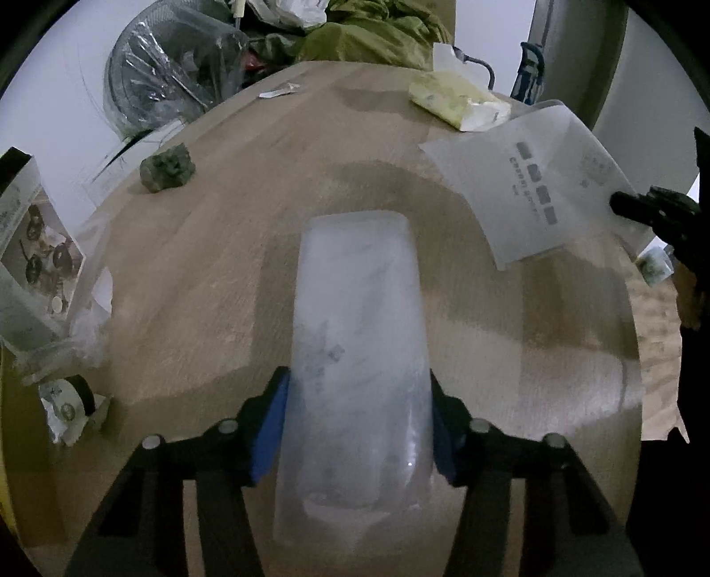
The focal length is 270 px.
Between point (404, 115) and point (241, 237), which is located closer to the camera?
point (241, 237)

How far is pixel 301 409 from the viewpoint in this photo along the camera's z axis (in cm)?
9.7

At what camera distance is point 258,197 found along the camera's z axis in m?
0.20

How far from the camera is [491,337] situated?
14.3cm

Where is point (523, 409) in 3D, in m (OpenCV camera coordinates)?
(0.096, 0.060, 0.122)

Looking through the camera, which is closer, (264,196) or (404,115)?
(264,196)

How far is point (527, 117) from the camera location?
4.94 inches

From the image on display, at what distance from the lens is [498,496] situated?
4.6 cm

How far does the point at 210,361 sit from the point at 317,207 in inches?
5.13

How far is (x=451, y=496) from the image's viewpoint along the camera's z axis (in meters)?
0.10

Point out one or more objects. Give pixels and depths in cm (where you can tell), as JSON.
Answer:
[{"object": "wooden table", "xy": [200, 275], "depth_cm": 16.1}, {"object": "sheet", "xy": [533, 178]}, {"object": "clear plastic cup", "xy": [360, 289]}]

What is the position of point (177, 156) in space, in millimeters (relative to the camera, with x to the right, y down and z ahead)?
(-170, -143, 198)

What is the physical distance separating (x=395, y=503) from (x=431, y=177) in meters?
0.24

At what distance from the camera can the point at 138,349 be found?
0.434ft

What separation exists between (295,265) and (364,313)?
71mm

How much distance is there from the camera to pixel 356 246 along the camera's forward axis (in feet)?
0.44

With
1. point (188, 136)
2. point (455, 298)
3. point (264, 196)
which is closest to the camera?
point (455, 298)

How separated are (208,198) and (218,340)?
0.449 ft
